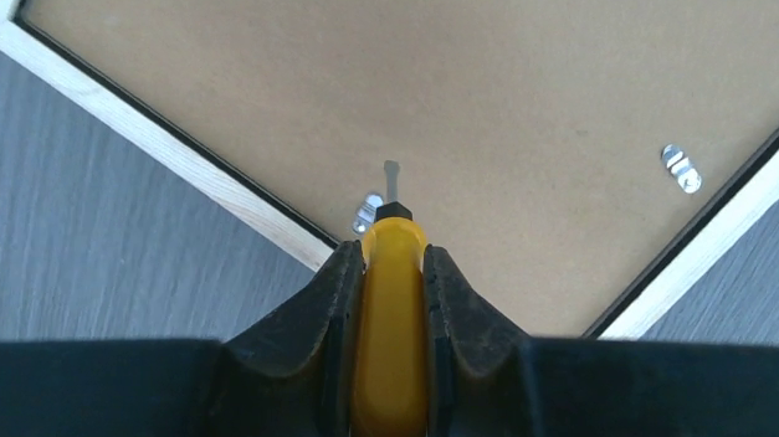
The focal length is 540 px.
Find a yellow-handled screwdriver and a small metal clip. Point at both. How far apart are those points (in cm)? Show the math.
Yellow-handled screwdriver: at (393, 310), depth ≈ 9.5 cm
Small metal clip: at (678, 163), depth ≈ 23.1 cm
Gap across the image ≈ 12.7 cm
Depth gap = 23.1 - 9.5 = 13.6 cm
Distance = √(gap across the image² + depth gap²) = √(12.7² + 13.6²) = 18.6 cm
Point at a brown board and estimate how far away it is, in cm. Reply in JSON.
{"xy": [498, 37], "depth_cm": 22.8}
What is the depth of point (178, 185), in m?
0.278
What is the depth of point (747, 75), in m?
0.219
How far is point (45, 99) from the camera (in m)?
0.275
